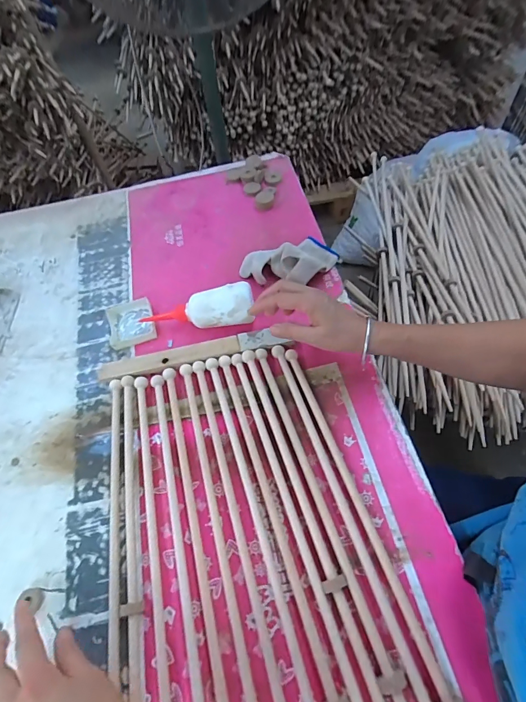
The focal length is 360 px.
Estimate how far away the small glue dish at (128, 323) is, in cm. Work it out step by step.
Edges: (109, 337), (155, 325)
Real size ≈ 7.8 cm
Apparent size = √((155 − 109)² + (337 − 325)²) = 48 px
Depth = focal length × real size ÷ apparent size = 360 × 7.8 ÷ 48 = 58.5 cm
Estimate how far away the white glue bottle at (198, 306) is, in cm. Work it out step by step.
Edges: (140, 322), (253, 301)
Real size ≈ 18.1 cm
Apparent size = √((253 − 140)² + (322 − 301)²) = 115 px
Depth = focal length × real size ÷ apparent size = 360 × 18.1 ÷ 115 = 56.7 cm
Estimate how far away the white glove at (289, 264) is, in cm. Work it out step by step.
Edges: (239, 276), (337, 253)
Real size ≈ 16.9 cm
Apparent size = √((337 − 239)² + (276 − 253)²) = 101 px
Depth = focal length × real size ÷ apparent size = 360 × 16.9 ÷ 101 = 60.2 cm
